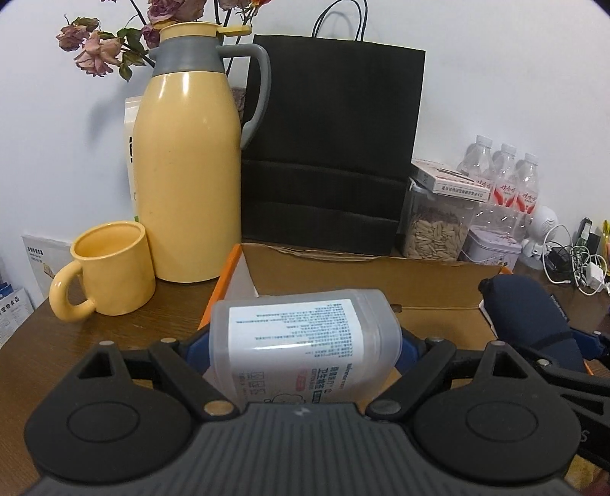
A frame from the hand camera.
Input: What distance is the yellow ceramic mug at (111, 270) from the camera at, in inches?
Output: 9.4 in
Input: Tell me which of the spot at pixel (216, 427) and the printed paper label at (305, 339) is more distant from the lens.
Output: the printed paper label at (305, 339)
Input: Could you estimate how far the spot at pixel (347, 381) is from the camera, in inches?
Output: 4.2 in
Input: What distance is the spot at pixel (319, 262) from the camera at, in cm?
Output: 29.2 cm
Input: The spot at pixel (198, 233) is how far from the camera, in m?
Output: 0.306 m
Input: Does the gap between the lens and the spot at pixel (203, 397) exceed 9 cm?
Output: no
